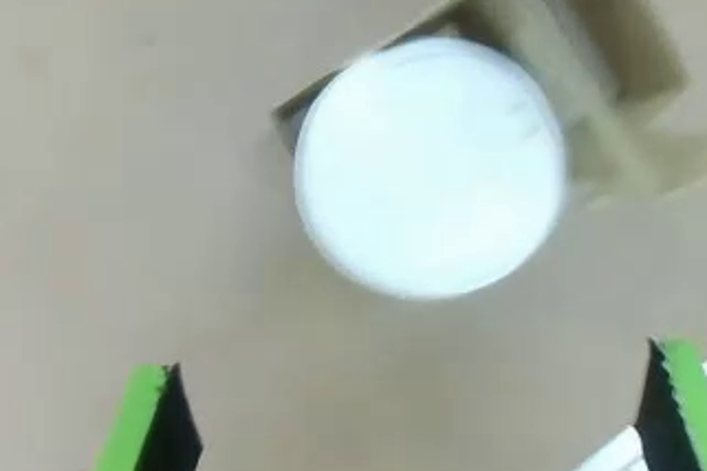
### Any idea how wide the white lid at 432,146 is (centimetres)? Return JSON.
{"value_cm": 8.9}

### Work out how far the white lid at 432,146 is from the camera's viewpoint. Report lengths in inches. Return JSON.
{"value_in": 10.1}

